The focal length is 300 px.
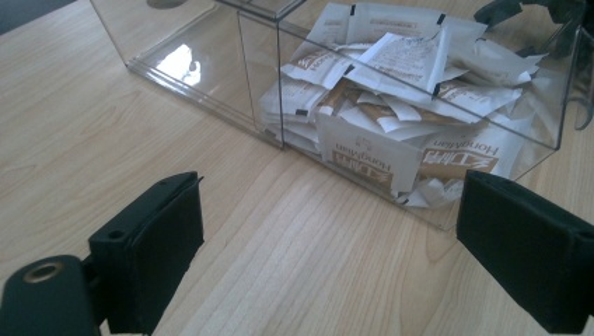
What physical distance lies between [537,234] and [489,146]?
0.395 feet

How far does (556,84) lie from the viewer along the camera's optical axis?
0.178m

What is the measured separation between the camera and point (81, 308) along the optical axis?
0.163 ft

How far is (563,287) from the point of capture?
0.064 meters

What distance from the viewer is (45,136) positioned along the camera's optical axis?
0.796 ft

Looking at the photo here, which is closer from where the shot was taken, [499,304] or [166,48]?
[499,304]

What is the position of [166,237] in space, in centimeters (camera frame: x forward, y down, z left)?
(7.3, 1.7, 3.1)

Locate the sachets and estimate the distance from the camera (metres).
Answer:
(392, 105), 0.187 metres

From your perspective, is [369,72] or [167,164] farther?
[167,164]

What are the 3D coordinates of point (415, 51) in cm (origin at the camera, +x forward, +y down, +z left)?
(19.0, -7.3, -7.6)

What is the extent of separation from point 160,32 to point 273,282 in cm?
27.6

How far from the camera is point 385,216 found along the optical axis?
21.0 cm

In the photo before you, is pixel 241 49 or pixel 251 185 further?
pixel 251 185

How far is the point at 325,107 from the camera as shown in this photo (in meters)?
0.201

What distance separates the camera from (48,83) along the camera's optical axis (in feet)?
0.911

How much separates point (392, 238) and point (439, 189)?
0.145ft

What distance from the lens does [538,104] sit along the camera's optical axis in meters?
0.189

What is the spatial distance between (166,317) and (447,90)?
0.722 ft
